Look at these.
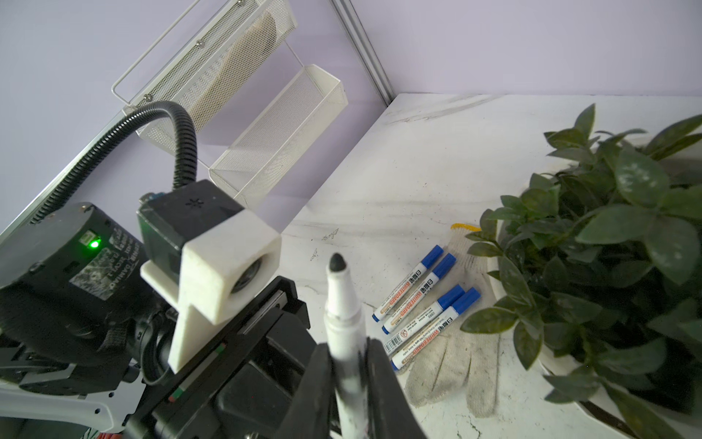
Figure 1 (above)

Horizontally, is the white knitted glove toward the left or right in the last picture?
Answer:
right
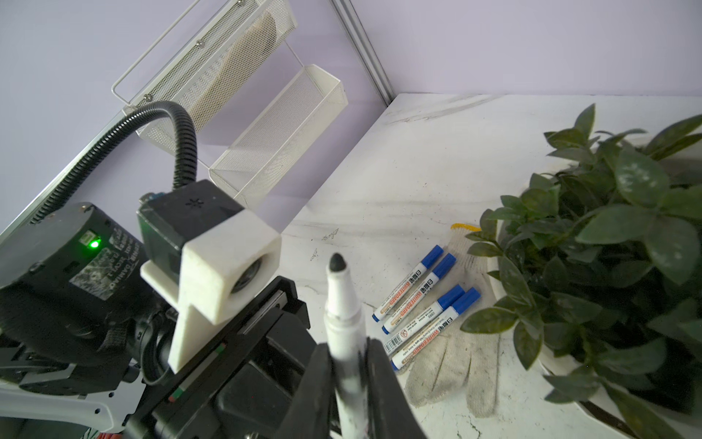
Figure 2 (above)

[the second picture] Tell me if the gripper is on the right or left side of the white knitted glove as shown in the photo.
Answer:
left
